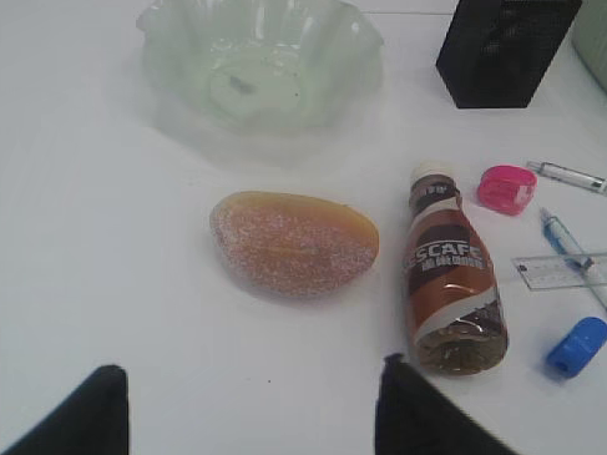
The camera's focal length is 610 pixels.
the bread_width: 0.07m
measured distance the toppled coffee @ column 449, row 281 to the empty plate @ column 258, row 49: 0.33m
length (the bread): 0.11m
